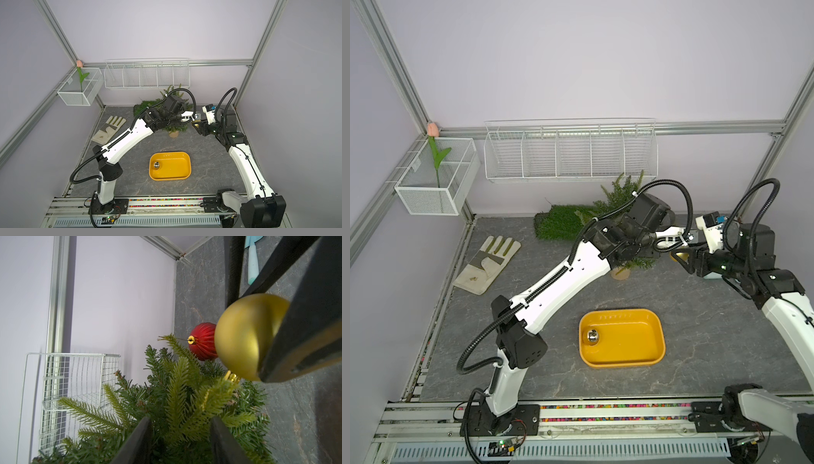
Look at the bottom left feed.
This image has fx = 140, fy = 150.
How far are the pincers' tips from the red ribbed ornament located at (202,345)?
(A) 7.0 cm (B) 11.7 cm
(B)
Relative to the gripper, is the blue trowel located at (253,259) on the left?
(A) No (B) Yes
(A)
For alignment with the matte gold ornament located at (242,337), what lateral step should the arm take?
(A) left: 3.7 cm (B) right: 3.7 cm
(B)
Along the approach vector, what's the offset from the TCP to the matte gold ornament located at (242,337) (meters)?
0.010 m.
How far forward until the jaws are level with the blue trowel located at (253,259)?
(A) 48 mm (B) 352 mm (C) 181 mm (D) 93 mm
(B)
